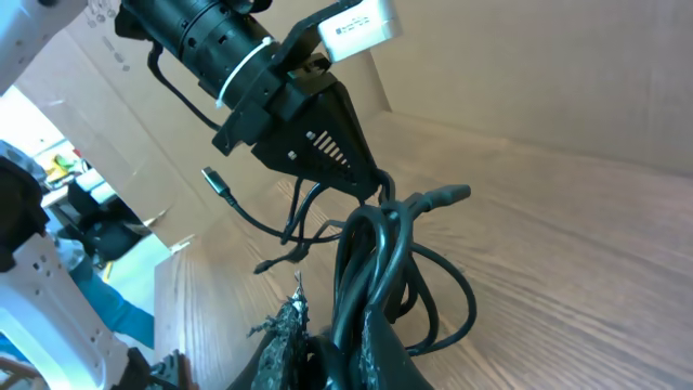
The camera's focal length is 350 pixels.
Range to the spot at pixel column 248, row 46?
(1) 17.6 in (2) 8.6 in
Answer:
(2) 8.6 in
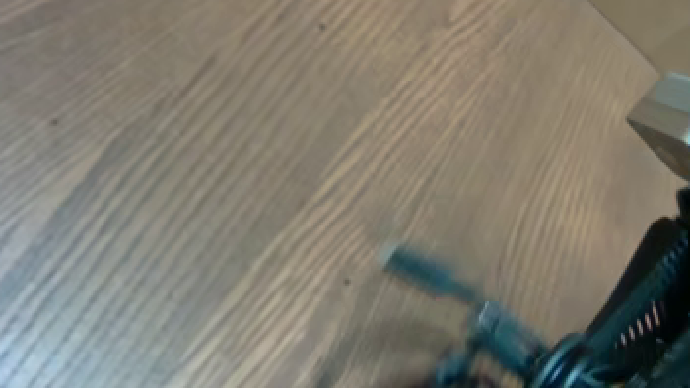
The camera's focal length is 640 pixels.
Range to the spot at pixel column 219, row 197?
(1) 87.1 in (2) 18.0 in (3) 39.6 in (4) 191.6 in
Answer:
(2) 18.0 in
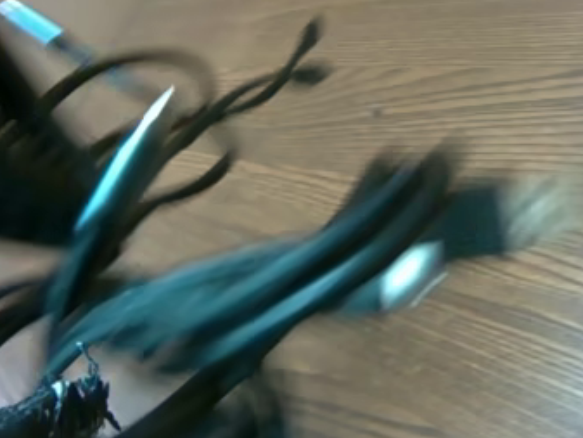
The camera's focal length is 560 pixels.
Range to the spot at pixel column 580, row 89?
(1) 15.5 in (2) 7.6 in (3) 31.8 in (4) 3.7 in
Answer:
(1) 15.5 in
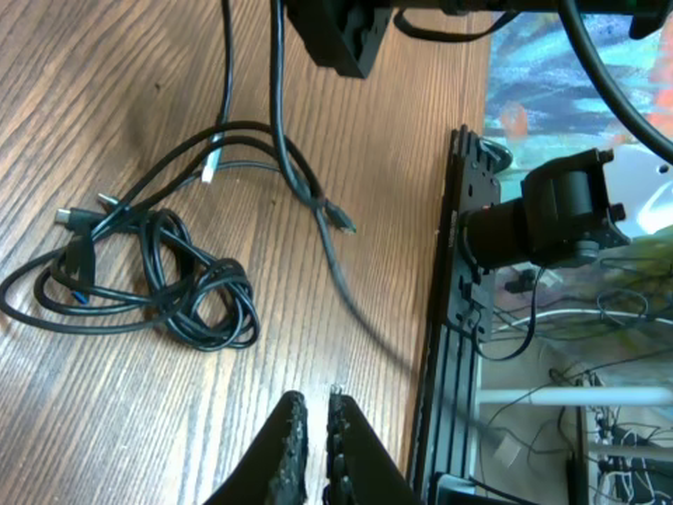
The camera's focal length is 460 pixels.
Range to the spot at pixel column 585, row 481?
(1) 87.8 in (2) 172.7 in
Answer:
(1) 87.8 in
